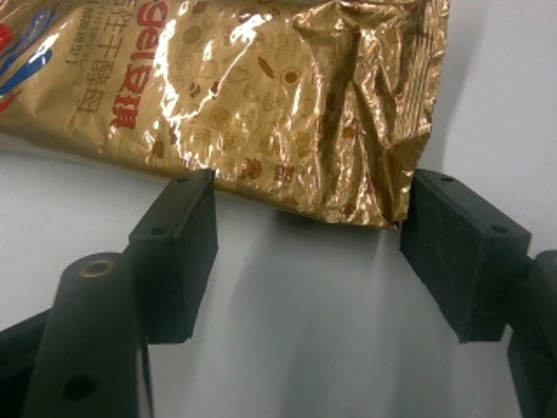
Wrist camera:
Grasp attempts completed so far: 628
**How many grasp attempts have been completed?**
628 grasp attempts

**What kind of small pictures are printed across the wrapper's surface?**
It has a scattered pattern of small brownish-red icons, some looking like baked goods.

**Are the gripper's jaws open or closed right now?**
Open

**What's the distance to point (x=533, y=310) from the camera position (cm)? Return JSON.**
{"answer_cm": 6.5}

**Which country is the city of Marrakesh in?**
Morocco

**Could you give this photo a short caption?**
Gripper reaching toward a shiny gold packet

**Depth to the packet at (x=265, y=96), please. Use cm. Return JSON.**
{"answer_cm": 11.1}

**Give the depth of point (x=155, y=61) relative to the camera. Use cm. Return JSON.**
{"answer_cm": 12.2}

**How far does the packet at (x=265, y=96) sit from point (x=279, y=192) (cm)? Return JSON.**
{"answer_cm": 2.9}

